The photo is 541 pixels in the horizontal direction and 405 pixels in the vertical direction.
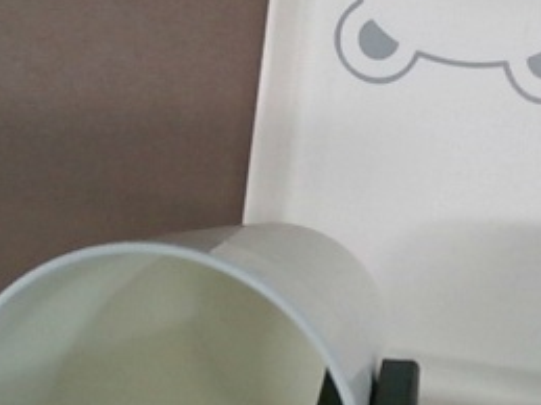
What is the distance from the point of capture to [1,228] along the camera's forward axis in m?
0.349

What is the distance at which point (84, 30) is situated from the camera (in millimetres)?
329

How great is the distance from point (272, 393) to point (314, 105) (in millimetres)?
113

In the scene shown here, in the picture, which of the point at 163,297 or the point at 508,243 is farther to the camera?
the point at 508,243

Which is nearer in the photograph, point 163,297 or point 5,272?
point 163,297

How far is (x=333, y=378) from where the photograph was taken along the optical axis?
0.450ft

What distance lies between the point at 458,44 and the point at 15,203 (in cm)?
18.7

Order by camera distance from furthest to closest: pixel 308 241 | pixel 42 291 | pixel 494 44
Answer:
pixel 494 44
pixel 308 241
pixel 42 291

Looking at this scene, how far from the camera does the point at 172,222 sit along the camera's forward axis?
32.5 centimetres

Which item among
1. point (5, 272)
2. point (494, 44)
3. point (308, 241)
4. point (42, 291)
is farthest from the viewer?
point (5, 272)

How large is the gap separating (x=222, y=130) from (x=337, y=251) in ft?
0.250

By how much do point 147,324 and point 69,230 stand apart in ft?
0.426

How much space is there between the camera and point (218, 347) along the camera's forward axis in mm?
230

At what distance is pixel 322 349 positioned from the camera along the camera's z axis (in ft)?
0.440

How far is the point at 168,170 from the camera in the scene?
32.3cm

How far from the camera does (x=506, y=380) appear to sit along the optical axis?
11.28 inches

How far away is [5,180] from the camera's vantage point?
13.62 inches

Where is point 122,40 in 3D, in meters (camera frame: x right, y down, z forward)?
(-0.056, -0.063, 0.324)

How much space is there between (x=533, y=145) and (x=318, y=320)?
16.4 centimetres

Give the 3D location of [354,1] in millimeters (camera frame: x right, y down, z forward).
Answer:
(30, -73, 290)

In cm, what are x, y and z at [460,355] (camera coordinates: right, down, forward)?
(6.9, 5.5, 29.1)

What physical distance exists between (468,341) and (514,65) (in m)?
0.101

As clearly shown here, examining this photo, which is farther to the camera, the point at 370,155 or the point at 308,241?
the point at 370,155
